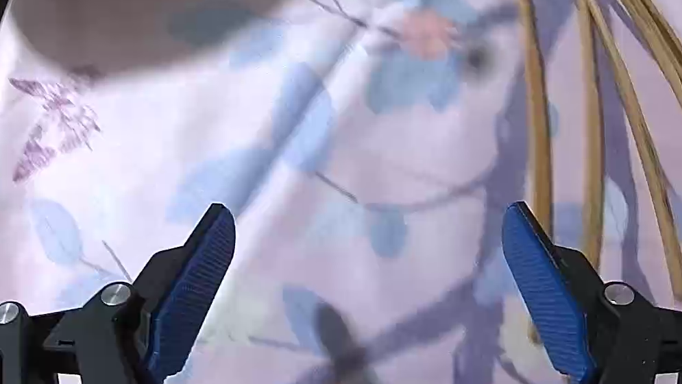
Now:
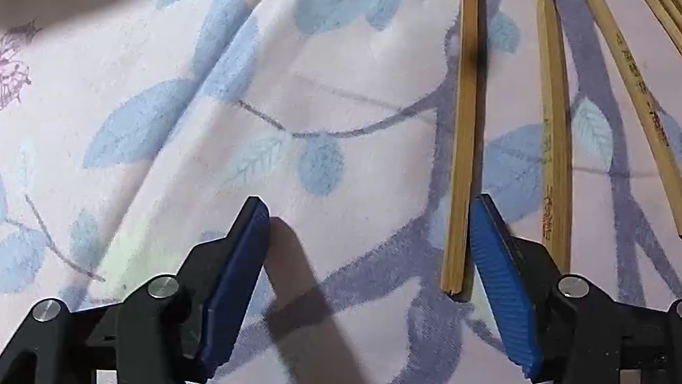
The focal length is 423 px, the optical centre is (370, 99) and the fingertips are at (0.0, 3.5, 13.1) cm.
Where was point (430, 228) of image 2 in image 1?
[476, 288]
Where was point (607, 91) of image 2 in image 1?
[628, 174]
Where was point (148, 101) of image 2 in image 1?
[227, 164]
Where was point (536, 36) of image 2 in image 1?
[578, 118]
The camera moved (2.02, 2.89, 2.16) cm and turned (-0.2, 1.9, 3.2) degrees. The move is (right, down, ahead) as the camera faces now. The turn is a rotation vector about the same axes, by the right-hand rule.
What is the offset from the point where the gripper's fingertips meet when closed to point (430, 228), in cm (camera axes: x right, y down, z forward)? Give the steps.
Match in image 1: (476, 288)
Lens distortion: too large to triangulate
Depth by eye ≈ 12.3 cm
Right of the camera ≈ 1.8 cm
Down from the camera ≈ 3.9 cm
Offset = (right, down, depth) - fingertips = (1.8, 3.9, 12.3) - (0.0, 3.5, 13.1) = (1.8, 0.4, -0.8) cm
Is that point where the fingertips would close? yes
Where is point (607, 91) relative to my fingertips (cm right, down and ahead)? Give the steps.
Match in image 1: (628, 174)
Lens distortion: too large to triangulate
Depth by eye ≈ 14.3 cm
Right of the camera ≈ 9.0 cm
Down from the camera ≈ -0.3 cm
Offset = (right, down, depth) - fingertips = (9.0, -0.3, 14.3) - (0.0, 3.5, 13.1) = (9.0, -3.8, 1.2) cm
Is that point where the fingertips would close? no
